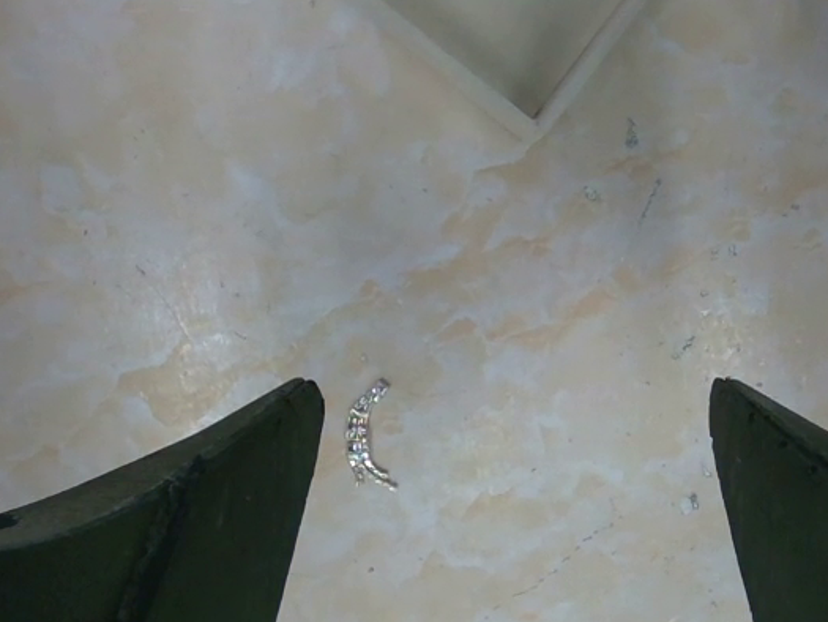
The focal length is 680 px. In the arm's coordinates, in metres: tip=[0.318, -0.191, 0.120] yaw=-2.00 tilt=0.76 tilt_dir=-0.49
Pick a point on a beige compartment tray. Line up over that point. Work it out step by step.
Beige compartment tray: pixel (513, 3)
Spot straight below the gripper: (496, 328)
Error right in the image ≈ 0.006 m
Error up in the image ≈ 0.113 m
Image right, in the arm's axes = (cos(yaw), sin(yaw)) = (cos(-2.00), sin(-2.00)) = (-0.416, -0.909)
Image up, in the arm's axes = (-sin(yaw), cos(yaw)) = (0.909, -0.416)
Move = error right × image right + error up × image up = 0.006 × (-0.416, -0.909) + 0.113 × (0.909, -0.416) = (0.100, -0.052) m
Target = tip + move = (0.318, -0.191) + (0.100, -0.052) = (0.418, -0.243) m
Distance to move = √(0.100² + (-0.052)²) = 0.113 m
Lined up to begin with (within 0.02 m)? 0.113 ≥ 0.02, so no
